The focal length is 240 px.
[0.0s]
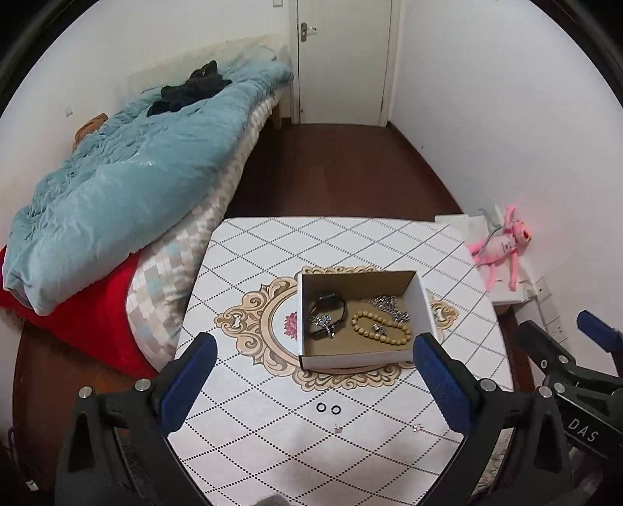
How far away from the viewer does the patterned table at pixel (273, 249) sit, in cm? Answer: 45.7
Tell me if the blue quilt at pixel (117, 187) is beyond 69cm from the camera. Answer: No.
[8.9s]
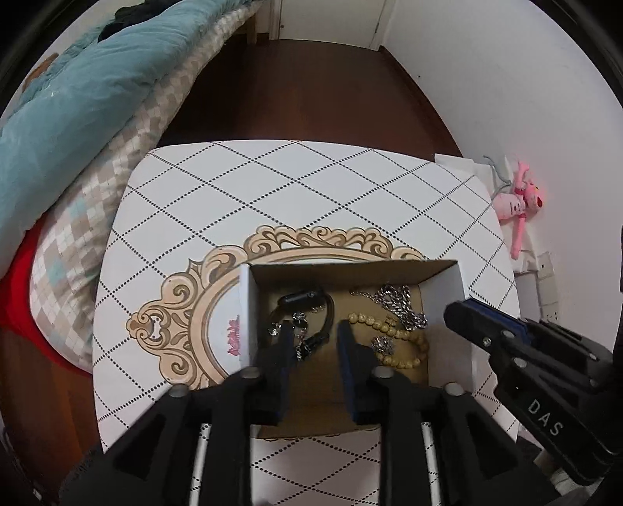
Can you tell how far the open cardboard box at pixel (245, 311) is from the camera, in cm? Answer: 14.6
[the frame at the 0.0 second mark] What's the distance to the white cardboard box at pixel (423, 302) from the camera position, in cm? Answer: 31.5
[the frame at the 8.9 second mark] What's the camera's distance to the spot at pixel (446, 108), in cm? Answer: 92.0
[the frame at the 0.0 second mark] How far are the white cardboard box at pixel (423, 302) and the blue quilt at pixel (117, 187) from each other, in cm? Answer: 58.5
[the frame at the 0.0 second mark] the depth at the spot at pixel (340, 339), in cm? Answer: 34.8
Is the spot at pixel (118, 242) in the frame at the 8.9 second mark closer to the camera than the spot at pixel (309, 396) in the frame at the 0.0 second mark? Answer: Yes.
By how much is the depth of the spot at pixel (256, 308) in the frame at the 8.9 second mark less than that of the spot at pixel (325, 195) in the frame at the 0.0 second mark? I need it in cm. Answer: 111.6
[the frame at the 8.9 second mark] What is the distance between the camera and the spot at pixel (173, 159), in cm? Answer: 26.1
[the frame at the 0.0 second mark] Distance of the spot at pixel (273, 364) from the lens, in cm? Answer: 32.4
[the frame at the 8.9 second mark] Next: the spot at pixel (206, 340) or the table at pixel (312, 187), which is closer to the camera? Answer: spot at pixel (206, 340)
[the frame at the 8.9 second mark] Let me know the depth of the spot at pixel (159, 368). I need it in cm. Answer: 18.4
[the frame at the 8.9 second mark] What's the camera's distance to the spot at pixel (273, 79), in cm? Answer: 103.3
